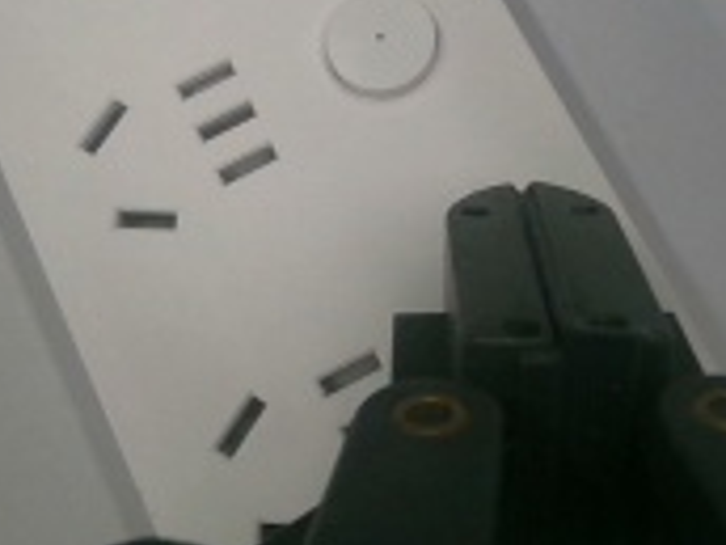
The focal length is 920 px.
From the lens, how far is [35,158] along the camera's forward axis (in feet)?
0.391

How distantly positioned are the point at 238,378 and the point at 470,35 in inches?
2.02

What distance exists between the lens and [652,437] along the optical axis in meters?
0.068

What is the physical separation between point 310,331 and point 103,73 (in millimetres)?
43

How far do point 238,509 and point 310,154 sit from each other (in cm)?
4.3

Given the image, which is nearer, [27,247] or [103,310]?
[103,310]

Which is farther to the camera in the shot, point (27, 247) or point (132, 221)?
point (27, 247)

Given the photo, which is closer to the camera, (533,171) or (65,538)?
(533,171)

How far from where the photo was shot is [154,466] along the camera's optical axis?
0.112 meters

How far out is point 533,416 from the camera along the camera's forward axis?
71mm

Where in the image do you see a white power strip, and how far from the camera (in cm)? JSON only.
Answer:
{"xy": [162, 61], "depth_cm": 11.9}

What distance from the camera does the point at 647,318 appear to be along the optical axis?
0.234 ft

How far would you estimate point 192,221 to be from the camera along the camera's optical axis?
0.115 meters

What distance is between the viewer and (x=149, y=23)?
120 millimetres

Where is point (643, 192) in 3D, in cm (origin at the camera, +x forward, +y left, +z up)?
(14.1, -4.4, 1.3)

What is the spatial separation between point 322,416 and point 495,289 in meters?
0.039

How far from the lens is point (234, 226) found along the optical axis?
0.115 metres

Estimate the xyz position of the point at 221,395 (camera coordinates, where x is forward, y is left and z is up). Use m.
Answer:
(0.112, 0.017, -0.014)
